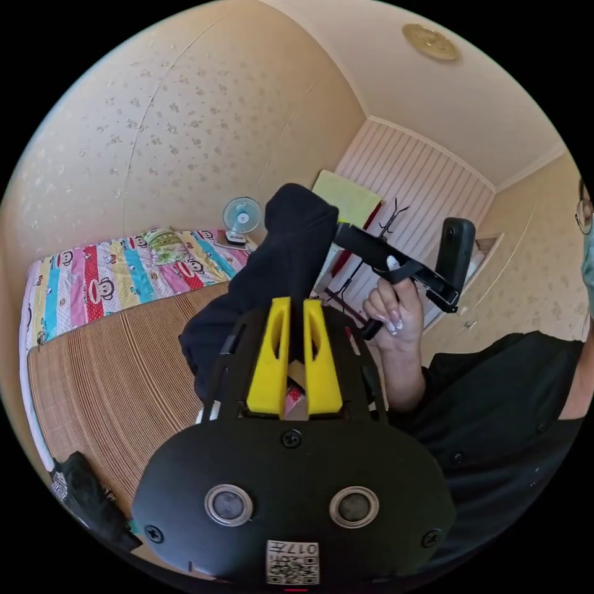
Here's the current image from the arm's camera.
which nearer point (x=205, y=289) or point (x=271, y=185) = point (x=205, y=289)
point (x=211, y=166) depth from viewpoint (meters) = 1.2
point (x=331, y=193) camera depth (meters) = 2.3
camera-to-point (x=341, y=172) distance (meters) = 2.4
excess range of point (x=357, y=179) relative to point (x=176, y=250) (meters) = 1.1
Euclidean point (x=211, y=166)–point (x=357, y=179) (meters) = 2.2
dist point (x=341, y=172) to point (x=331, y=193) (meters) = 0.5
